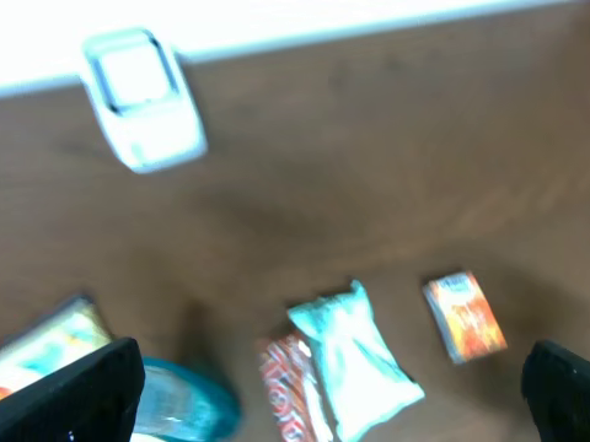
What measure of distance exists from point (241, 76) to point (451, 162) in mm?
293

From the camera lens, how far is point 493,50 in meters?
0.581

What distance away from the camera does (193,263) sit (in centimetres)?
41.5

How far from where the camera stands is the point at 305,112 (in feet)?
1.668

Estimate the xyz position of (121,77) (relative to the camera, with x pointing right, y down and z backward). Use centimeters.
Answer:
(-17.6, -14.5, -42.1)

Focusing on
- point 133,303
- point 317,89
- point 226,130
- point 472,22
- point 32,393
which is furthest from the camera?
point 472,22

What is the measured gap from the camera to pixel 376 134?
49.9 centimetres

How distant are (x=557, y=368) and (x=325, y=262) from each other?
345 millimetres

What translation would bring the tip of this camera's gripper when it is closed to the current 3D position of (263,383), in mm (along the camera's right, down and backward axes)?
(-36, 115, -272)

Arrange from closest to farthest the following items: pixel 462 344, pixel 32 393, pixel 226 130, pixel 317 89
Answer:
pixel 32 393, pixel 462 344, pixel 226 130, pixel 317 89

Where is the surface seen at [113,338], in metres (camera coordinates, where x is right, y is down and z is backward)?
(-0.166, 0.108, -0.382)

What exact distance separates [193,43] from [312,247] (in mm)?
309

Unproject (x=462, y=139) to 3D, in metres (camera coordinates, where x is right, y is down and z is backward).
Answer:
(0.219, -0.107, -0.502)

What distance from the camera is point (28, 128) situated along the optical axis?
1.566 ft

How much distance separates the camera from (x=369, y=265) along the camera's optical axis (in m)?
0.421

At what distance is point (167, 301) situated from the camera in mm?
397

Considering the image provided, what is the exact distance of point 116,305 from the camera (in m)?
0.394

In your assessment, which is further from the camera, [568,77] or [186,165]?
[568,77]

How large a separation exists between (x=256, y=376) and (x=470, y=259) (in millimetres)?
257

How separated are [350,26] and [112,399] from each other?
58.8cm

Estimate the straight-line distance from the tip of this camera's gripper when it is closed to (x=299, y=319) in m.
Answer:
0.278

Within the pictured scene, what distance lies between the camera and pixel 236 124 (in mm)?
495

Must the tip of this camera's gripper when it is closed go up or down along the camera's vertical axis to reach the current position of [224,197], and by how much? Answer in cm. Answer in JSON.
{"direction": "up", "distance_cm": 6.0}

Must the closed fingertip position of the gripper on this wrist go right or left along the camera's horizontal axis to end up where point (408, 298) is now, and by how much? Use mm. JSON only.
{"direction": "right", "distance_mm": 111}

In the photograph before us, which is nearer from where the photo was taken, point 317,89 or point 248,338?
point 248,338

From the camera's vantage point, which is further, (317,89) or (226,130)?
(317,89)

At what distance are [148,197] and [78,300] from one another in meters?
0.123
